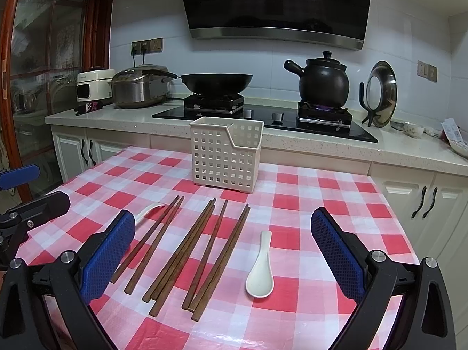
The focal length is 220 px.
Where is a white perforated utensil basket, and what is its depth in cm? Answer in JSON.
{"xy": [224, 146], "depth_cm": 44.3}
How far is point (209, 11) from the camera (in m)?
0.90
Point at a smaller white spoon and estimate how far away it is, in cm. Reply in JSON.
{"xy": [259, 284], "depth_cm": 23.3}
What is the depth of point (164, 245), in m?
0.31
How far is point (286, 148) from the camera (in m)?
0.58
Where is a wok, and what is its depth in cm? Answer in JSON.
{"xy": [209, 85], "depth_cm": 80.9}
